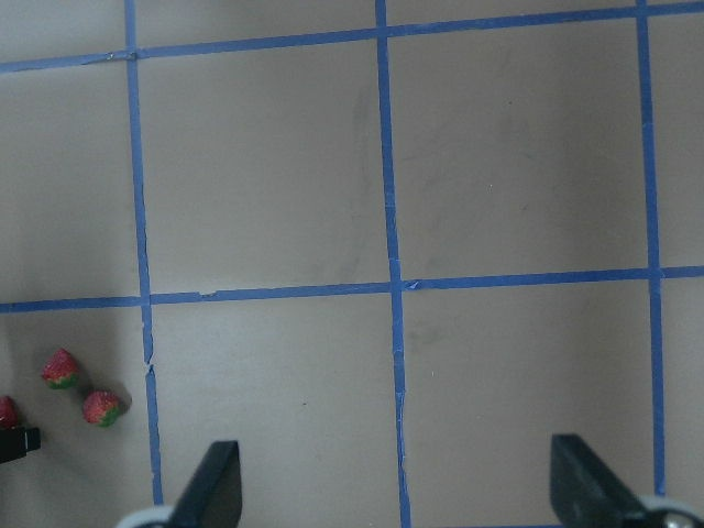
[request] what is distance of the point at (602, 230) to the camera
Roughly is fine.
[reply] about 47 cm
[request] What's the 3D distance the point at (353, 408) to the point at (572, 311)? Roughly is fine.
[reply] about 22 cm
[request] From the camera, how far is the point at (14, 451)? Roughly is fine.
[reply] about 46 cm
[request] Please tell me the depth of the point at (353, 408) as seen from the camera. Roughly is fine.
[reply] about 49 cm
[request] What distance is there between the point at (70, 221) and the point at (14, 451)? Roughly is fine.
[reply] about 22 cm
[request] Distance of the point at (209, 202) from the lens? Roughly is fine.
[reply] about 49 cm
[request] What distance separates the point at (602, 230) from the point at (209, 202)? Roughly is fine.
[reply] about 37 cm
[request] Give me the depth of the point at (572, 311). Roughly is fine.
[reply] about 47 cm
